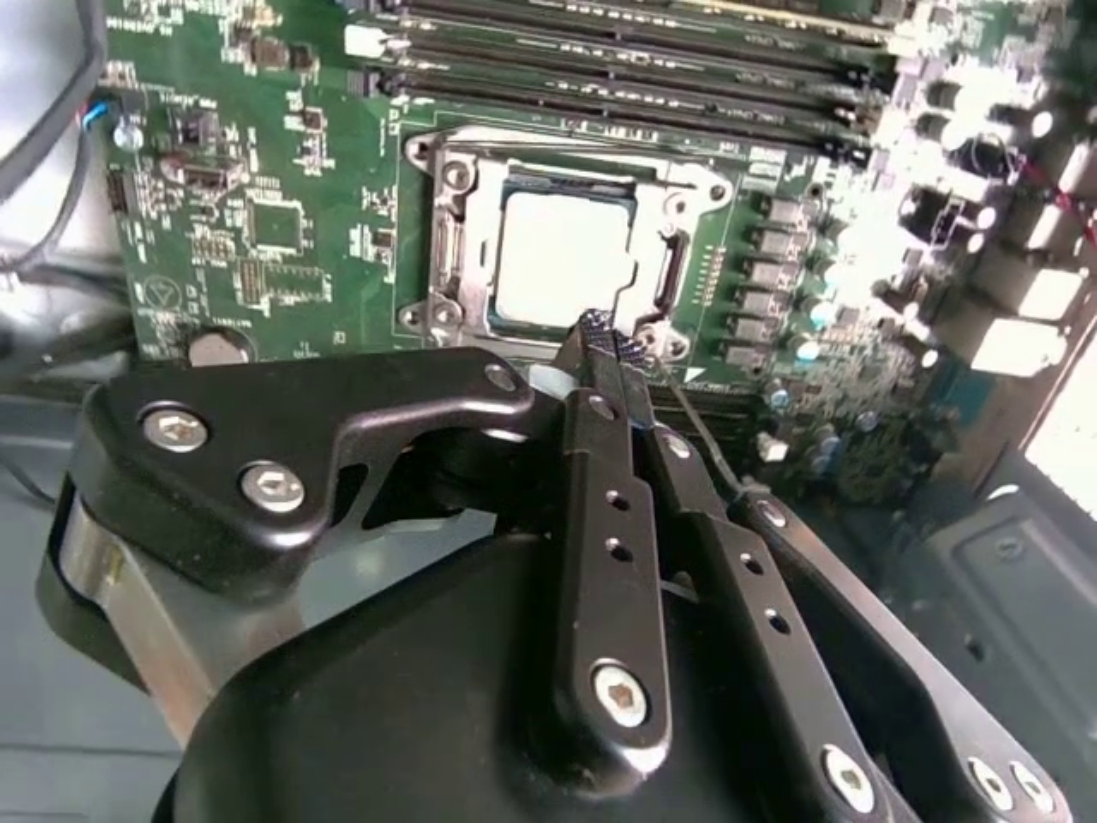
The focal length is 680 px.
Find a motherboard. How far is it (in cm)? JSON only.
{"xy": [767, 180], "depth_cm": 21.6}
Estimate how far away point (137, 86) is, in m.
0.197
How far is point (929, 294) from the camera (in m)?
0.237
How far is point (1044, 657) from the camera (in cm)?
18.6
